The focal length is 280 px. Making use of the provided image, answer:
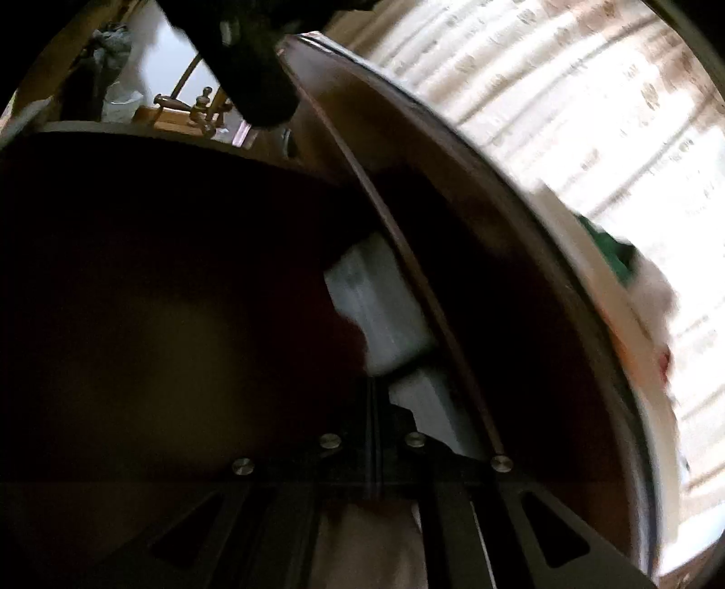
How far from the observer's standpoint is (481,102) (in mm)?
627

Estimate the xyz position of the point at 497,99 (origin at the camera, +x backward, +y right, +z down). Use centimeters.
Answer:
(-59.2, 40.1, -64.6)

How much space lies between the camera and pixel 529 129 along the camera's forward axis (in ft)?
1.838

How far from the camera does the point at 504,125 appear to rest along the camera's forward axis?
609mm

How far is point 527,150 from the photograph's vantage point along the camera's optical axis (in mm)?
584

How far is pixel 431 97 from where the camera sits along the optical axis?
2.439 feet

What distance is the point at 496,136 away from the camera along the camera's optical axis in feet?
2.082

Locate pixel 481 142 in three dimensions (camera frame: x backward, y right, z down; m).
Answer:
(-0.671, 0.347, -0.507)

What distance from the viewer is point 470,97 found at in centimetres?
64.9

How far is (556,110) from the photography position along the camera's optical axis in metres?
0.483

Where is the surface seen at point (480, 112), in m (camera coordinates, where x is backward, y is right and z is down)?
(-0.641, 0.352, -0.612)

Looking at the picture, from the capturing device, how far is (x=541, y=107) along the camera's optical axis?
51.4 centimetres
